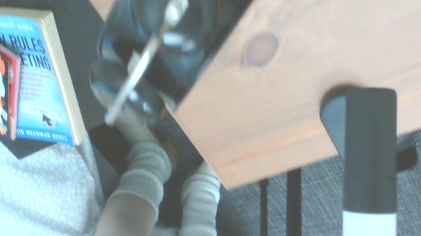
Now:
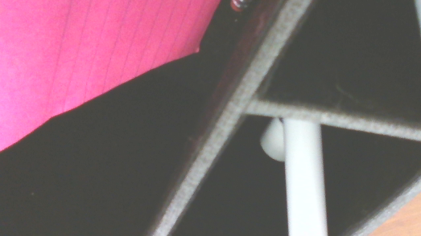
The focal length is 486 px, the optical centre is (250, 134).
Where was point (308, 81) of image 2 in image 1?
out of view
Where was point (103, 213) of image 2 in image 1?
out of view
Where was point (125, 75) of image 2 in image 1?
out of view
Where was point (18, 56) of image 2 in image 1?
out of view
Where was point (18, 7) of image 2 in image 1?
out of view
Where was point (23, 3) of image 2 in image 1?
out of view
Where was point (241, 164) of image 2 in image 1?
out of view
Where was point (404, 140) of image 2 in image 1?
out of view
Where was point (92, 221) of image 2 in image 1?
out of view
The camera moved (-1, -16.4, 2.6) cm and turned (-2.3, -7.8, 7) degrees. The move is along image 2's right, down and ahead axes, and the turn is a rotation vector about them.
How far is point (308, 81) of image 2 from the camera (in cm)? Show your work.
Same point in image 1: out of view, so can't triangulate
Depth ≈ 12.3 cm
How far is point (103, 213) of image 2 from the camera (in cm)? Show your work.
Same point in image 1: out of view, so can't triangulate
Depth ≈ 17.7 cm
